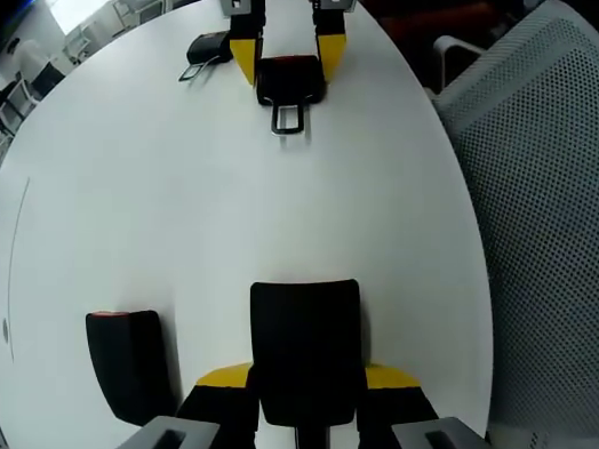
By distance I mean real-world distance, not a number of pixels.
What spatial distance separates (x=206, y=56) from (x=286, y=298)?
0.811ft

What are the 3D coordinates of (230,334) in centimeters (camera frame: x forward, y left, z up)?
(12.4, 4.0, -6.2)

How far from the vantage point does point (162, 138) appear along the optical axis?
17.4 cm

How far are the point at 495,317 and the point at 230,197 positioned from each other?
216 mm

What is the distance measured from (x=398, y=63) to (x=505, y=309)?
0.818 ft

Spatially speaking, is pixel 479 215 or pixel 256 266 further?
pixel 479 215

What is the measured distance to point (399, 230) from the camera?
0.140m

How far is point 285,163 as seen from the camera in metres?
0.157

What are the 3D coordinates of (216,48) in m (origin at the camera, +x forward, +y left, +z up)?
(0.190, 0.085, 0.183)

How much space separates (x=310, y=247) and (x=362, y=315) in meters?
0.049

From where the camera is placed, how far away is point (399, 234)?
5.46 inches

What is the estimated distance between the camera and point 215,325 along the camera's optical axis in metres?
0.126

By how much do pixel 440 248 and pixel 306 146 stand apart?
111 mm

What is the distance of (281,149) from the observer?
0.161 m

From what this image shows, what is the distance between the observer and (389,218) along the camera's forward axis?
0.142m

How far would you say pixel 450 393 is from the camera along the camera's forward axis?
0.104 meters

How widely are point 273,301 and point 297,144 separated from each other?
108 mm

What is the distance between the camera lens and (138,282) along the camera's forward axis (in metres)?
0.136

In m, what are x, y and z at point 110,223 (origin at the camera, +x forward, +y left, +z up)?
(0.152, 0.152, 0.005)

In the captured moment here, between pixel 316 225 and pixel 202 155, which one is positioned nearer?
pixel 316 225
